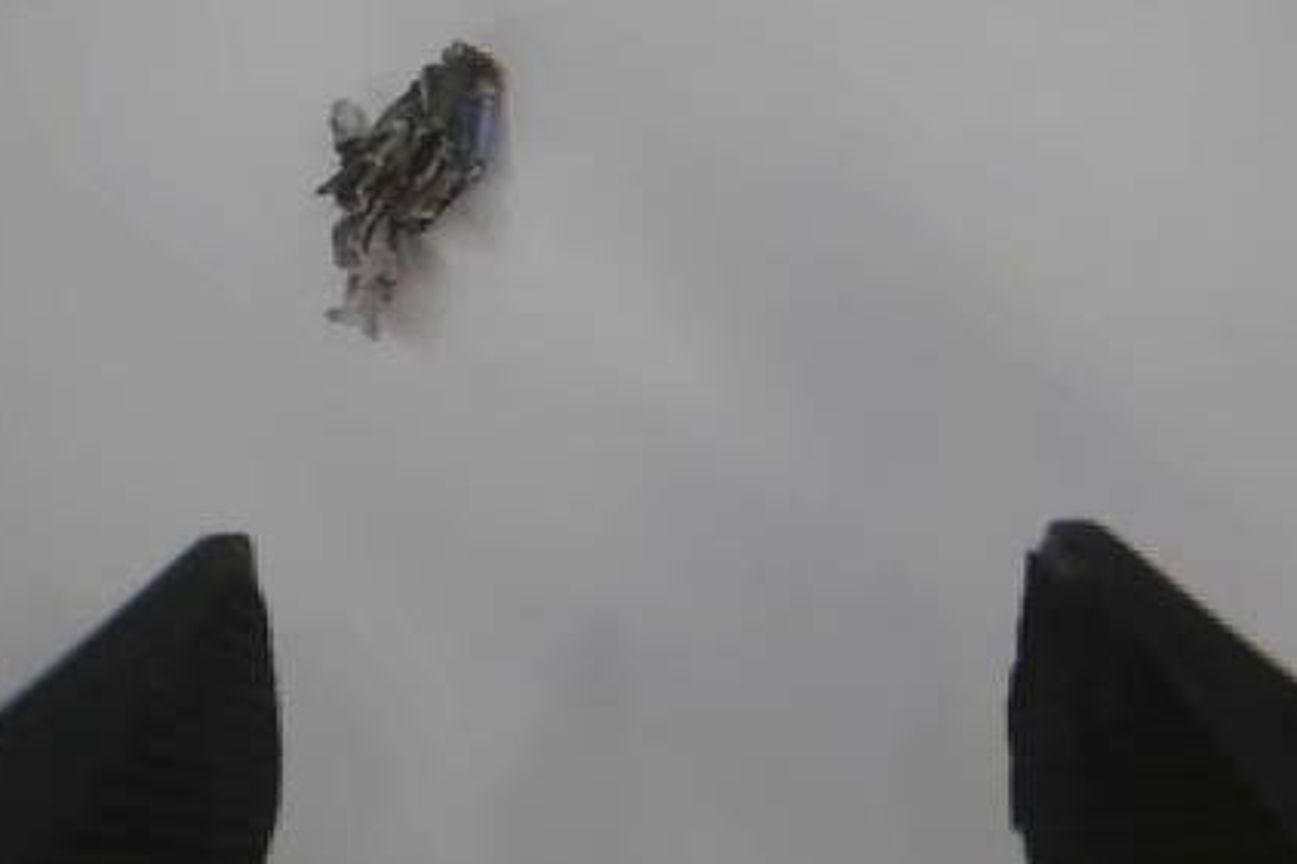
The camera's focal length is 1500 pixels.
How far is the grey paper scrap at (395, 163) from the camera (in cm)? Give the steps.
Physical size ≈ 4.7 cm
Endpoints: (332, 257), (475, 46)
Apparent size = √((475 - 332)² + (257 - 46)²) = 255 px
Distance = focal length × physical size / apparent size = 1500 × 4.7 / 255 = 27.6 cm
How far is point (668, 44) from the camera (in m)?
0.281
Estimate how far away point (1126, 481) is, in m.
0.267
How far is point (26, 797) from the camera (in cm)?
8.1
